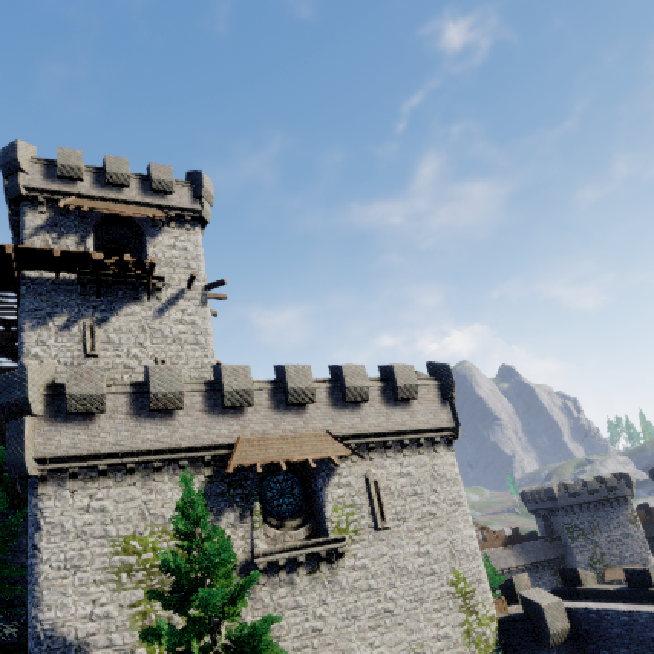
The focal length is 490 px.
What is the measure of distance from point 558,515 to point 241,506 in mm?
61486

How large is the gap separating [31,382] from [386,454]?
15677 mm

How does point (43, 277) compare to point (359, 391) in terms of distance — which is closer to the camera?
point (359, 391)

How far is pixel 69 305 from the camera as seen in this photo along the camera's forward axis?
82.7ft

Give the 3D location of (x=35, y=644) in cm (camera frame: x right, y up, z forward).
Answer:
(-952, -1037, 1446)

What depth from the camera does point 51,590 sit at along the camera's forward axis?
49.8 ft

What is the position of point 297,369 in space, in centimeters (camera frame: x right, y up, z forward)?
(-140, -209, 2239)

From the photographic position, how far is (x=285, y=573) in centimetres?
1875

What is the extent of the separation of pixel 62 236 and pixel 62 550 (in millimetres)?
17508

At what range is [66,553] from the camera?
52.1 feet

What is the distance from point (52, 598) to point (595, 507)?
70.0m

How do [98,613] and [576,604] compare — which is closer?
[98,613]

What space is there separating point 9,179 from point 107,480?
18.7 m

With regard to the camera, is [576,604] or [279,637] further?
[576,604]

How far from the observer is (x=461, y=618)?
21649 mm

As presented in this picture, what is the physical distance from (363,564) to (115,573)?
1028 centimetres

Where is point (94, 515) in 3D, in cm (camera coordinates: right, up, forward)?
(-852, -692, 1678)

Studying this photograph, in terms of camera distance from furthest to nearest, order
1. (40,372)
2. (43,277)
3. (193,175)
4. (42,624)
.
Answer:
(193,175) → (43,277) → (40,372) → (42,624)

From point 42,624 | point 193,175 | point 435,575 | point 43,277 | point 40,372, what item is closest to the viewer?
point 42,624

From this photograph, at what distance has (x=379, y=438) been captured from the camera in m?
23.5

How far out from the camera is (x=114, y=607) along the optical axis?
15.8m

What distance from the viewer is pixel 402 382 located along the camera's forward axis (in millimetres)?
24882

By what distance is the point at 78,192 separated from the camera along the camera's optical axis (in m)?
27.8
